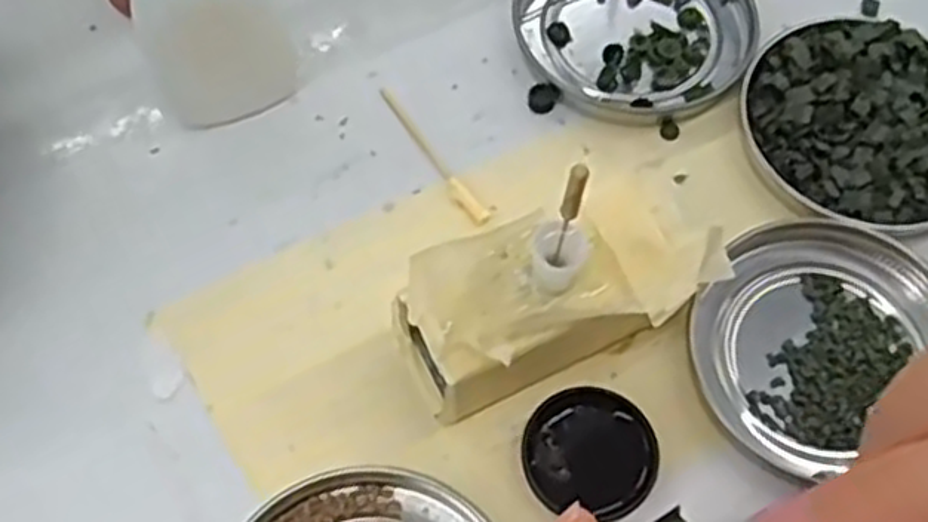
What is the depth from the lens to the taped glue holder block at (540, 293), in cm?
26.9
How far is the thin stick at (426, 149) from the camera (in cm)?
31.3
